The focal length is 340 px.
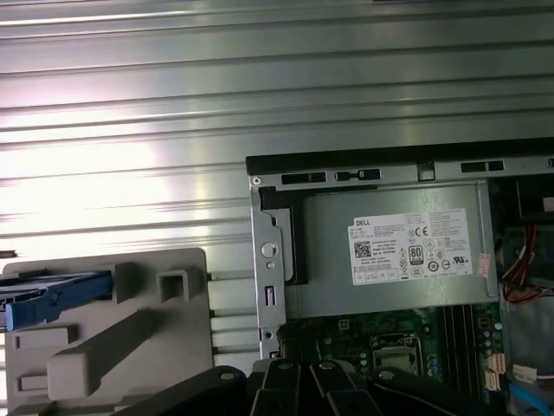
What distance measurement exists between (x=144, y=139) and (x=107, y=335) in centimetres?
20.9

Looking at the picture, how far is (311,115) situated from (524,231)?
9.61 inches

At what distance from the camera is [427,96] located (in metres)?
0.383

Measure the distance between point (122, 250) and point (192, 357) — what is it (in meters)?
0.138

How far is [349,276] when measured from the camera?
216mm

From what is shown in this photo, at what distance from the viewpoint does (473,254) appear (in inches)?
8.56

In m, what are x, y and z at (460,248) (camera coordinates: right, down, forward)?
(0.117, 0.023, 0.217)

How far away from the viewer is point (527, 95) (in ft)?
1.259

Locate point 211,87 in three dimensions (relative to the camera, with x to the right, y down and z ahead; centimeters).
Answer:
(-7.3, -13.9, 38.2)

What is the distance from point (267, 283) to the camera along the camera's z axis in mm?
201

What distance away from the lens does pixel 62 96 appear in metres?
0.381

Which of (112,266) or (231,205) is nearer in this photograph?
(112,266)

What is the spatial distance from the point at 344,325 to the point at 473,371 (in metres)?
0.143

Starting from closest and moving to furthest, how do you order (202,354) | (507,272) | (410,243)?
(410,243) < (507,272) < (202,354)

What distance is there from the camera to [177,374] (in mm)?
360

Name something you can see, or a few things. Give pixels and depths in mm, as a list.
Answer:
- disk (54, 294): 244 mm
- grey fixture (131, 339): 313 mm

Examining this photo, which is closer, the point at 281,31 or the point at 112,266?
the point at 112,266

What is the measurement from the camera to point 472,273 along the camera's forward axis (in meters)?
0.217
